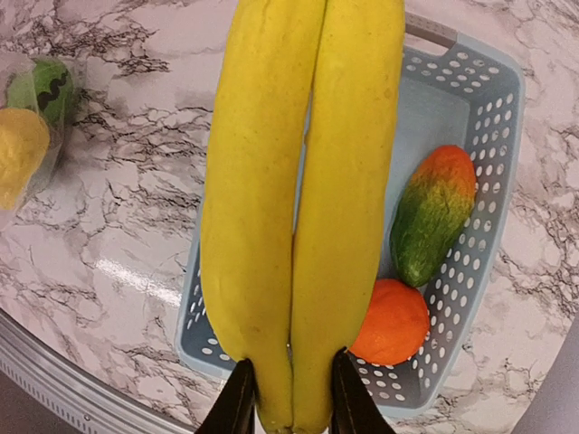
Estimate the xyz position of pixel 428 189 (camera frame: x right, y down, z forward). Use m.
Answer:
(0.112, -0.019, 0.220)

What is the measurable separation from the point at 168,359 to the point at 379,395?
0.729 feet

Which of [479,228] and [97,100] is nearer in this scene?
[479,228]

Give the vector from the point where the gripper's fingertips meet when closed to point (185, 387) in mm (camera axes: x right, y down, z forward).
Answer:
(-110, 143, 211)

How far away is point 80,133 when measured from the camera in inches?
11.75

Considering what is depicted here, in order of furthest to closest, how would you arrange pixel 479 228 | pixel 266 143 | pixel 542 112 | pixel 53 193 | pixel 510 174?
pixel 53 193 > pixel 542 112 > pixel 479 228 > pixel 510 174 > pixel 266 143

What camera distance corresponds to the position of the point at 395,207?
270 mm

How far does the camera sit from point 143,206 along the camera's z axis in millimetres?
295

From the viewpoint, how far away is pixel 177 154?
0.947ft

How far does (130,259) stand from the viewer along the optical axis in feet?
0.984

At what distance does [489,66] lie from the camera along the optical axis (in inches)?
7.39

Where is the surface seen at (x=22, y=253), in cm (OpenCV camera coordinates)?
(-35.0, 5.3, 31.7)

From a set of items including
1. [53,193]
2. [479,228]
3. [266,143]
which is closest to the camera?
[266,143]

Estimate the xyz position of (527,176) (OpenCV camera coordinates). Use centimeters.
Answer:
(26.1, -4.0, 25.9)

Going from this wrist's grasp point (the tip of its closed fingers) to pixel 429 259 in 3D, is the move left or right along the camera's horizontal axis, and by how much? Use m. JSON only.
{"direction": "right", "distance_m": 0.112}

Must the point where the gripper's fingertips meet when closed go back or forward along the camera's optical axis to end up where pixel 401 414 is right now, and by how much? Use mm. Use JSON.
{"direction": "forward", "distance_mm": 107}

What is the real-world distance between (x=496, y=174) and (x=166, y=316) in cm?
33.2

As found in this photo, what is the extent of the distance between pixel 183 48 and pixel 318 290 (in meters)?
0.297

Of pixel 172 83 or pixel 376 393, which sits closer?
pixel 376 393

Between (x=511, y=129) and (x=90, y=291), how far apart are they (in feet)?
1.446

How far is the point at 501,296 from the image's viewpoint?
0.883 ft

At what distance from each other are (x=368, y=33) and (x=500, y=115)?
0.633 ft

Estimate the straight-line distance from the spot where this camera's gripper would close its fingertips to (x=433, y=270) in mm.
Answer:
176

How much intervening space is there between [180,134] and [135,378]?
0.285m

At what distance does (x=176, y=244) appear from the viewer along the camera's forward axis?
29.4 centimetres

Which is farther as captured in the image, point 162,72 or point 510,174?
point 162,72

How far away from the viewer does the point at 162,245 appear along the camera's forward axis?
0.296 m
